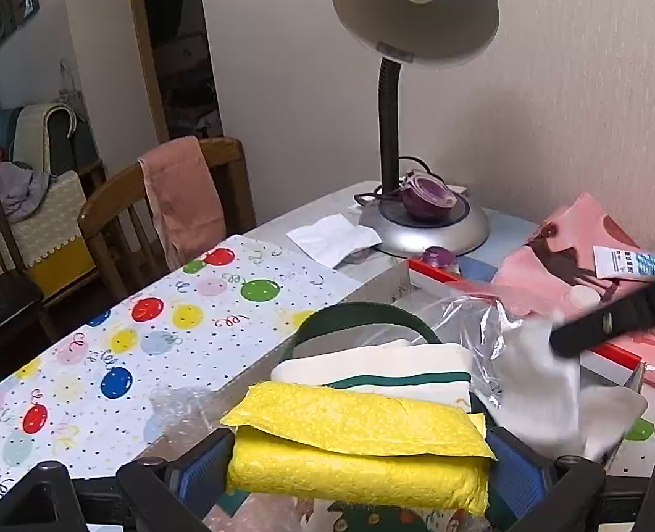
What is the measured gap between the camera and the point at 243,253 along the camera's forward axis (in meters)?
0.607

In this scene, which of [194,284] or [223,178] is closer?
[194,284]

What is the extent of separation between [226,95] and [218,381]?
2.629ft

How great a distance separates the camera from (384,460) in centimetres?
11.8

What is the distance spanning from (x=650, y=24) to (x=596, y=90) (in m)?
0.125

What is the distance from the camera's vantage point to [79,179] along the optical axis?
1651 millimetres

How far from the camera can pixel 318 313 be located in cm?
29.3

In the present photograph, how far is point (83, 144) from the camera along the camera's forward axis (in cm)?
169.4

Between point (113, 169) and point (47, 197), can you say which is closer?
point (47, 197)

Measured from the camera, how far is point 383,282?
0.361 metres

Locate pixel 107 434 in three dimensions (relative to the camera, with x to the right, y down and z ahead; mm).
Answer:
(-208, 149, 374)

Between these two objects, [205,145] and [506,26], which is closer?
[506,26]

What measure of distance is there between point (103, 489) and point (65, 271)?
1.848 m

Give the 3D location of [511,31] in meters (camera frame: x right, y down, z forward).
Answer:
(0.243, -0.331, 0.543)

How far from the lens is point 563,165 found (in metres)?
0.587

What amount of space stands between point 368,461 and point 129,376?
389mm

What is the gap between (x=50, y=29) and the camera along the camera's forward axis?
158.3 cm

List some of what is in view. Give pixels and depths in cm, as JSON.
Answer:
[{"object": "red-rimmed box", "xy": [431, 273], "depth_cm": 35.8}, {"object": "small tube", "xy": [634, 265], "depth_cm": 46.5}, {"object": "dotted tablecloth", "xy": [119, 345], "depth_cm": 47.9}, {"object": "white paper", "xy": [329, 237], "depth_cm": 60.9}, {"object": "white cloth", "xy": [548, 401], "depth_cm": 19.7}, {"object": "desk lamp", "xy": [415, 222], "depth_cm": 57.1}]
